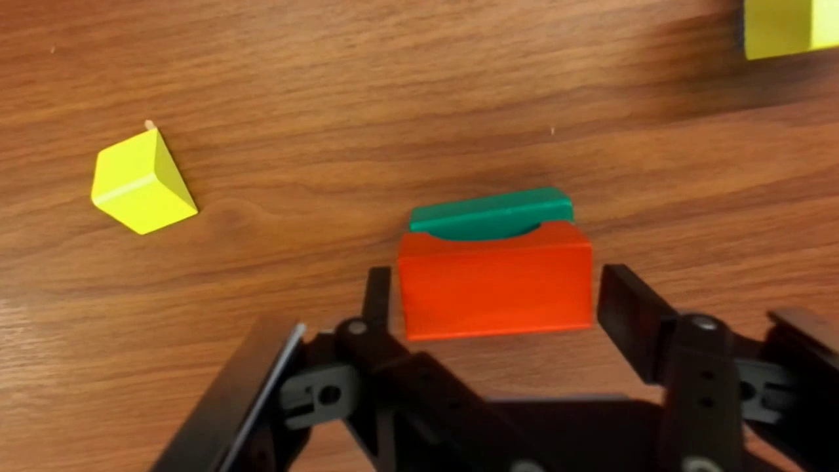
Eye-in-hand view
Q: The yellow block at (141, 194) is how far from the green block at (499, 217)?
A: About 0.142m.
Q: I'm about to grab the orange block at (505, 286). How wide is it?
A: About 0.031m.
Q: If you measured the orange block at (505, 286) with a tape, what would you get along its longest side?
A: About 0.062m.
